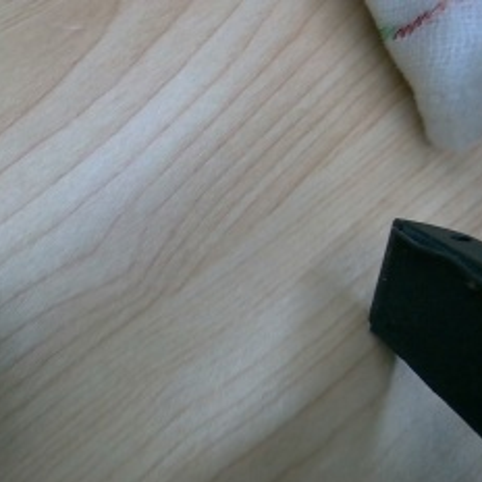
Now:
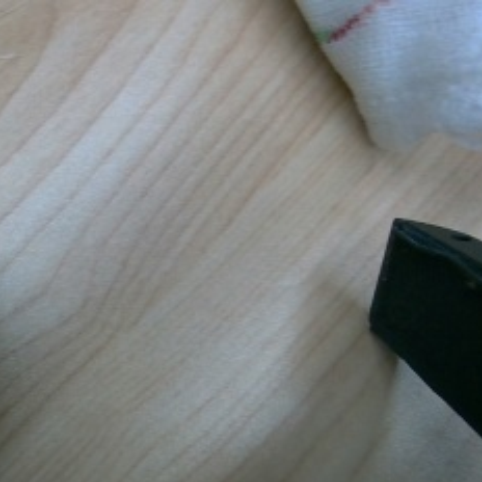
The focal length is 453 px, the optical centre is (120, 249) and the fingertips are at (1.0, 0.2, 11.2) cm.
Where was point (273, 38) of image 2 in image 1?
[336, 32]
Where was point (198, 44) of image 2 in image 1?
[261, 32]
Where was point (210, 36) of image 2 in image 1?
[274, 25]
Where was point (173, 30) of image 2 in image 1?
[237, 16]
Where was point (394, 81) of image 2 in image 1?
[460, 79]
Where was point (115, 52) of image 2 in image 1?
[178, 33]
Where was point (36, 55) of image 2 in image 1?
[101, 28]
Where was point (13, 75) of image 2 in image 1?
[78, 46]
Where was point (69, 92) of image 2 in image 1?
[131, 66]
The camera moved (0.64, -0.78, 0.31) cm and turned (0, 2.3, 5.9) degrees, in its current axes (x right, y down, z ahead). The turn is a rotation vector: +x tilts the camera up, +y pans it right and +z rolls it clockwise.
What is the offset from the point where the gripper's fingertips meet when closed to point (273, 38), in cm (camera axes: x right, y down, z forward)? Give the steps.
Match in image 1: (336, 32)
Lens distortion: small
With the camera's turn undone = (336, 32) rotated by (0, -2.3, -5.9) degrees = (291, 16)
Parallax in y = 16 − 38 = -22 px
Pixels from centre = 16 − 249 = -233 px
Depth = (focal length × move down − pixels from centre × move ahead) ÷ parallax = (453 × (-0.78) − (-233) × 0.31) ÷ (-22) = (-353.34 − (-72.23)) ÷ (-22) = -281.11 ÷ (-22) = 12.8 cm
Right of the camera = (x − centre x) × depth ÷ focal length = (273 − 120) × 12.8 ÷ 453 = 4.3 cm
Down from the camera = (y − centre y) × depth ÷ focal length = (38 − 249) × 12.8 ÷ 453 = -6.0 cm
Offset = (right, down, depth) − fingertips = (4.3, -6.0, 12.8) − (1.0, 0.2, 11.2) = (3.3, -6.2, 1.6) cm
Would the fingertips close on that exact spot? no
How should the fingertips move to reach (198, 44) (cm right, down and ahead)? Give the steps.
Match in image 1: (261, 32)
Lens distortion: small
With the camera's turn undone = (261, 32) rotated by (0, -2.3, -5.9) degrees = (219, 22)
Parallax in y = 22 − 44 = -22 px
Pixels from centre = 22 − 249 = -227 px
Depth = (focal length × move down − pixels from centre × move ahead) ÷ parallax = (453 × (-0.78) − (-227) × 0.31) ÷ (-22) = (-353.34 − (-70.37)) ÷ (-22) = -282.97 ÷ (-22) = 12.9 cm
Right of the camera = (x − centre x) × depth ÷ focal length = (198 − 120) × 12.9 ÷ 453 = 2.2 cm
Down from the camera = (y − centre y) × depth ÷ focal length = (44 − 249) × 12.9 ÷ 453 = -5.8 cm
Offset = (right, down, depth) − fingertips = (2.2, -5.8, 12.9) − (1.0, 0.2, 11.2) = (1.2, -6.0, 1.7) cm
Would the fingertips close on that exact spot? no
